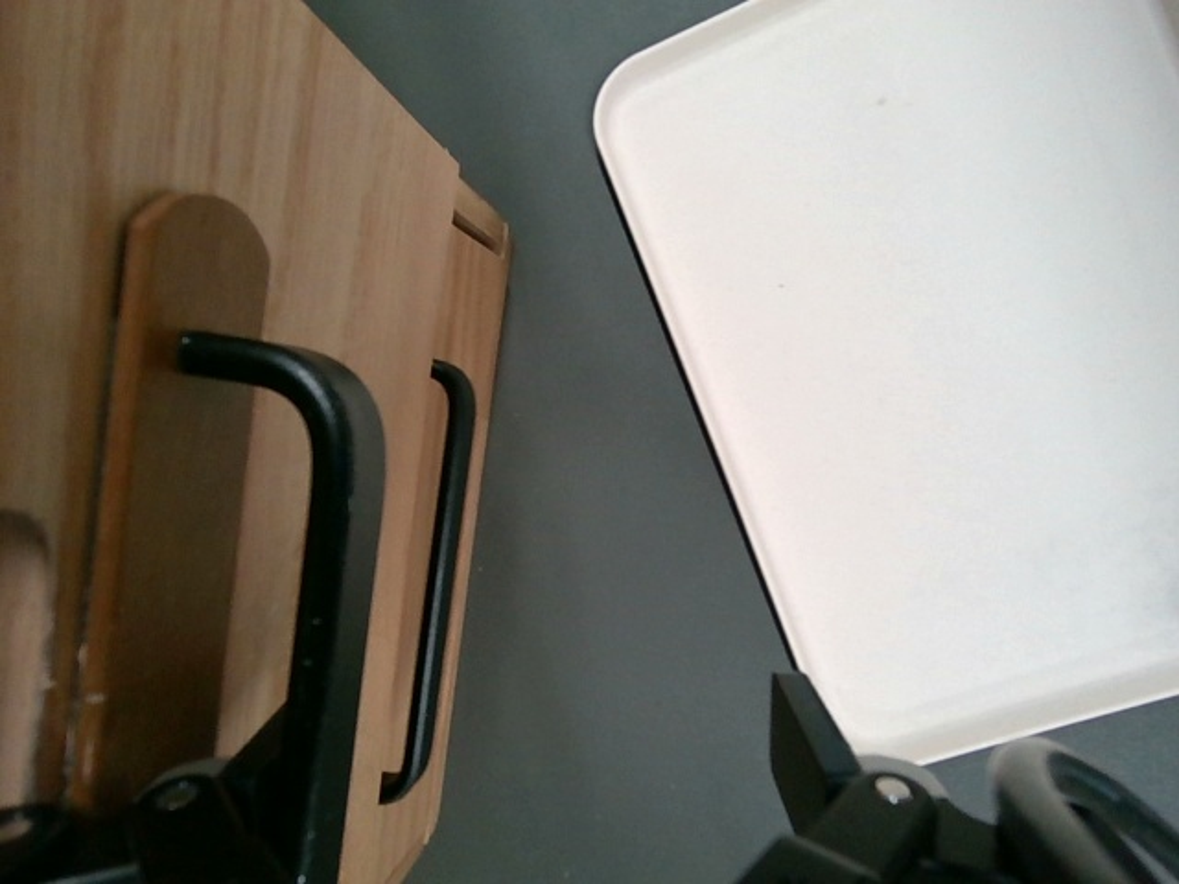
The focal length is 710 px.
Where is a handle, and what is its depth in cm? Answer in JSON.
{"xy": [461, 395], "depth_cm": 25.4}
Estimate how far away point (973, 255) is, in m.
0.340
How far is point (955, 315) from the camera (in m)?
0.343
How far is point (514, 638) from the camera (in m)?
0.390
